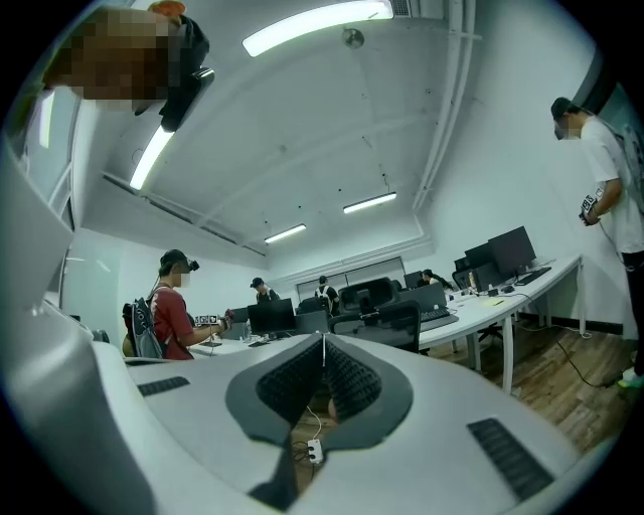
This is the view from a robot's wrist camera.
Of the two, the office chair at 387,324 and the surface at 369,158, which one is farther back?
Answer: The surface at 369,158 is farther.
the surface at 371,167 further from lens than the surface at 263,158
Return a boolean.
Answer: True
How far away from the viewer does the surface at 286,247 sit?
Answer: Roughly 5.38 m from the viewpoint.
Report the depth value at the surface at 399,171.
Answer: The depth is 3.10 m.
Along the viewing direction, how far away is the surface at 215,164?
Answer: About 2.16 m.
